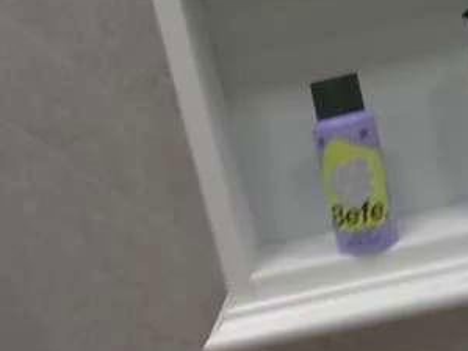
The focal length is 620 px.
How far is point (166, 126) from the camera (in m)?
0.505
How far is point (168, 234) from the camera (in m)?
0.524
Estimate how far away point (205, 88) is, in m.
0.417
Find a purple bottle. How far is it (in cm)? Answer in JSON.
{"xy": [354, 179], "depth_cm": 41.1}
